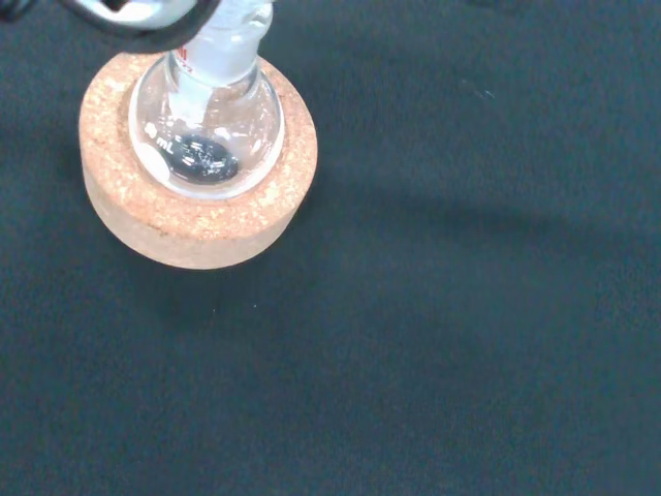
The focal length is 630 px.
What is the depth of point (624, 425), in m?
0.256
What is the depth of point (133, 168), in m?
0.200
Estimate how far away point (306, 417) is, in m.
0.218
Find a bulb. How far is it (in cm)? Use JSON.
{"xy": [205, 111], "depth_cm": 19.1}
